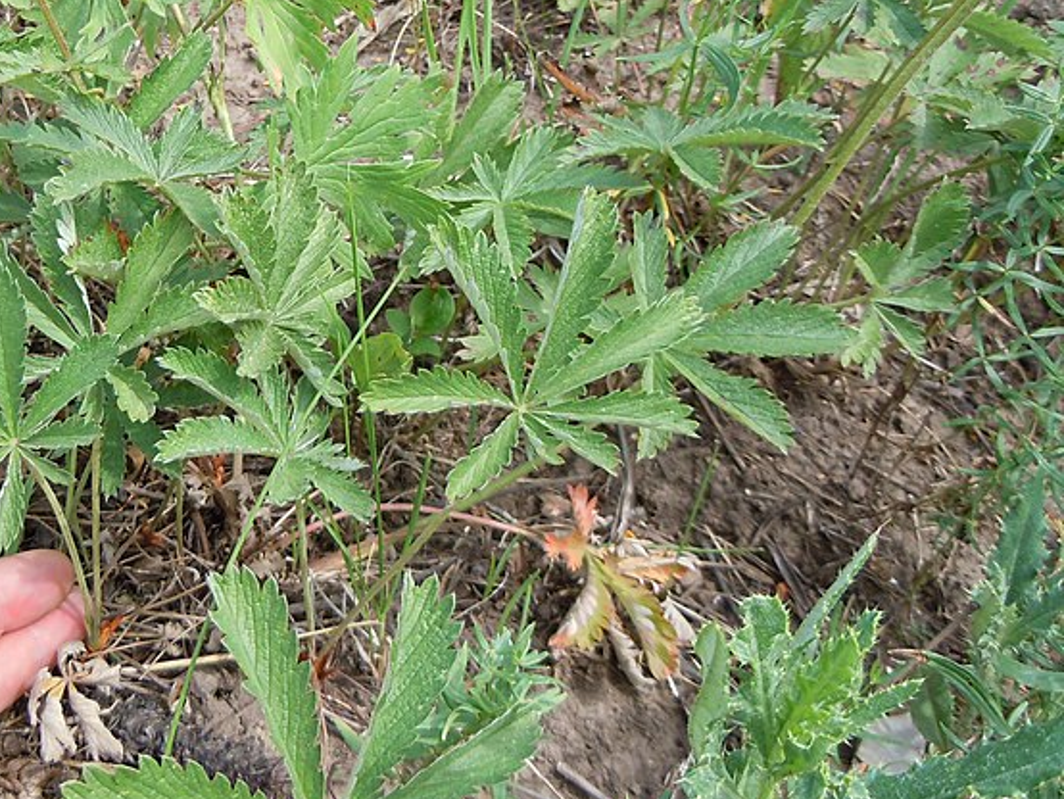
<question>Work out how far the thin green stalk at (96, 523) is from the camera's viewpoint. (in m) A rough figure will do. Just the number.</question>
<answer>0.49</answer>
